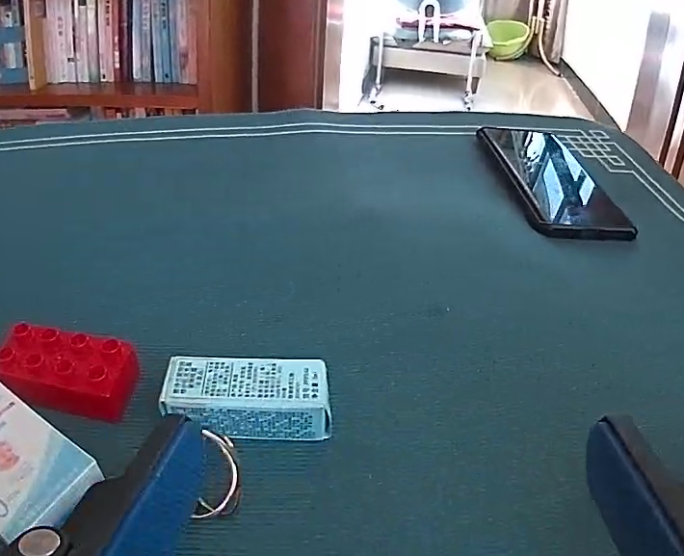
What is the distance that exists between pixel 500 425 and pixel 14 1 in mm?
1277

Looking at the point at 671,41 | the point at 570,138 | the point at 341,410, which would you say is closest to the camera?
the point at 341,410

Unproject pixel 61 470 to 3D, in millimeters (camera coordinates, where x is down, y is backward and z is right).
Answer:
(67, -185, -100)

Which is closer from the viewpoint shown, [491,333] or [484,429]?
[484,429]

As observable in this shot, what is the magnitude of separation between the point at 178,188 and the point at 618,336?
0.29 meters

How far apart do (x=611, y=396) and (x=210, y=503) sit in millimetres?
182

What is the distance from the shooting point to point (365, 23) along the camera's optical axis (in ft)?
8.98

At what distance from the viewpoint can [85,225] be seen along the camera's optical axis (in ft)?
1.16

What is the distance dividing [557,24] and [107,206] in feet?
14.18

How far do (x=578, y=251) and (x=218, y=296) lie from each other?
21.8cm

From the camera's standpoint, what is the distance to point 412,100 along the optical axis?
302.9cm

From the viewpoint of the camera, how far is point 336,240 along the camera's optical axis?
35.0 cm

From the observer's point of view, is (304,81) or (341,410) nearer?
(341,410)

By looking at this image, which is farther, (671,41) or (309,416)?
(671,41)

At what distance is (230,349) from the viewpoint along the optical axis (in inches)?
10.79

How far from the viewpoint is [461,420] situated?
0.798 ft

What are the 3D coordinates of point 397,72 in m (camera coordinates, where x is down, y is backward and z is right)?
(-1.201, -3.317, 0.312)

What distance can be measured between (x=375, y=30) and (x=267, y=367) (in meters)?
3.02

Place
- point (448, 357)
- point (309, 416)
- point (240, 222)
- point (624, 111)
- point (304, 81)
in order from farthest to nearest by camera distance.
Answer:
point (624, 111) → point (304, 81) → point (240, 222) → point (448, 357) → point (309, 416)

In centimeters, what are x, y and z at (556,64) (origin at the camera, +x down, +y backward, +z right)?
(-157.6, -395.0, 155.5)

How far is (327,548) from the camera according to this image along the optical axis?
0.19 metres

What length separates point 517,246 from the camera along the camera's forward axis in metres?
0.35

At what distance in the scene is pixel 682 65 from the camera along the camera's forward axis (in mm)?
927
